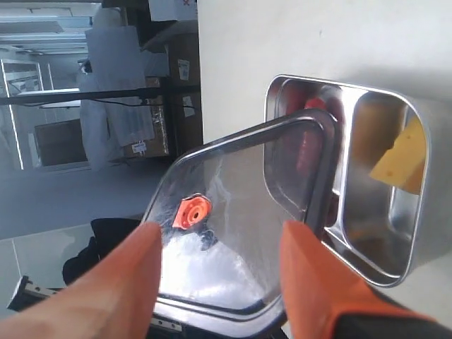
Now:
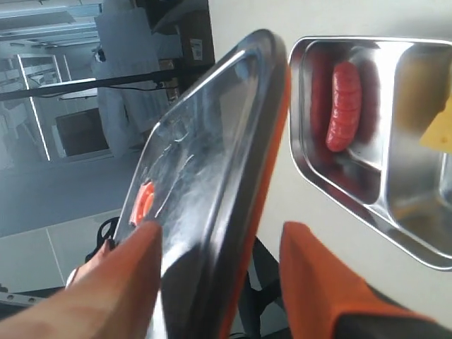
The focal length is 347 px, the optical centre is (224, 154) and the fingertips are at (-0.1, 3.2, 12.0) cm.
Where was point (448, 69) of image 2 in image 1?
[399, 113]
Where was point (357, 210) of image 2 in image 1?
[317, 232]
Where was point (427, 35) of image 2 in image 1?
[378, 86]
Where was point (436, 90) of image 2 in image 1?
[387, 130]
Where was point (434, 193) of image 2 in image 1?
[384, 219]
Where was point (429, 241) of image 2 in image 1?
[376, 262]
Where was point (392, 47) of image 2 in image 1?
[352, 92]
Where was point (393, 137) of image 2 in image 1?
[350, 168]
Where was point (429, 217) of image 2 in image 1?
[379, 240]
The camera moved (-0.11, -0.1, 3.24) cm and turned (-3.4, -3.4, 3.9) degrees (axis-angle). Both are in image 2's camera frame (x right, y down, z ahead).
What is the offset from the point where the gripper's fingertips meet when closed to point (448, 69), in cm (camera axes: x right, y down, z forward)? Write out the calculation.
In image 1: (399, 113)
Lens distortion: small
With the camera's turn undone = (399, 113) rotated by (3.4, 3.4, -3.9) degrees = (423, 77)
Parallax in x = 423 - 448 = -25 px
Pixels from centre = 423 - 224 = 199 px
Depth = (focal length * move right - pixels from centre * move ahead) / parallax = (347 * (-0.11) - 199 * 3.24) / (-25) = (-38.17 - 644.76) / (-25) = -682.93 / (-25) = 27.3 cm
Right of the camera ≈ 17.4 cm
Down from the camera ≈ -6.6 cm
From the fingertips = (right, down, depth) - fingertips = (17.4, -6.6, 27.3) - (-0.1, 3.2, 12.0) = (17.5, -9.8, 15.3) cm
Would closing now pinch that exact spot? no
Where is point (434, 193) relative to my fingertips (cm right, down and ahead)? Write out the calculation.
In image 1: (384, 219)
Lens distortion: small
With the camera's turn undone = (384, 219) rotated by (3.4, 3.4, -3.9) degrees = (412, 188)
Parallax in x = 412 - 434 = -22 px
Pixels from centre = 412 - 224 = 188 px
Depth = (focal length * move right - pixels from centre * move ahead) / parallax = (347 * (-0.11) - 188 * 3.24) / (-22) = (-38.17 - 609.12) / (-22) = -647.29 / (-22) = 29.4 cm
Right of the camera ≈ 17.5 cm
Down from the camera ≈ 3.2 cm
From the fingertips = (right, down, depth) - fingertips = (17.5, 3.2, 29.4) - (-0.1, 3.2, 12.0) = (17.6, 0.0, 17.4) cm
Would closing now pinch that exact spot? no
